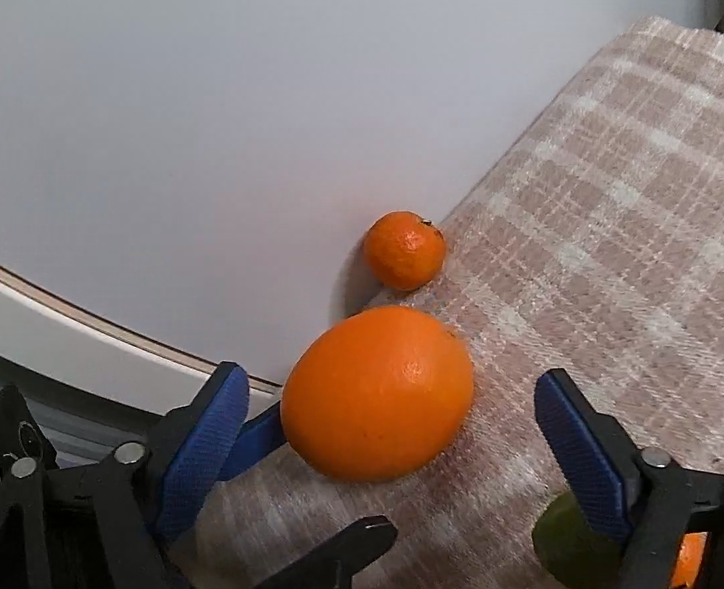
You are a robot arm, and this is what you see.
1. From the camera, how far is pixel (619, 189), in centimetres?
The depth is 14.9 cm.
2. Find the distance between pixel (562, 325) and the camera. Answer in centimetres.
The camera is 14.7 cm from pixel (562, 325).
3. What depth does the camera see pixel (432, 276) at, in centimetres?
I'd estimate 19.1 cm.
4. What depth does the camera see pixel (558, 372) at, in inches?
About 4.1 in from the camera.
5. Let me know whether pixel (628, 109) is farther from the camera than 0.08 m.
yes
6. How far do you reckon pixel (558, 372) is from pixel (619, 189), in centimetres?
The distance is about 10.0 cm.
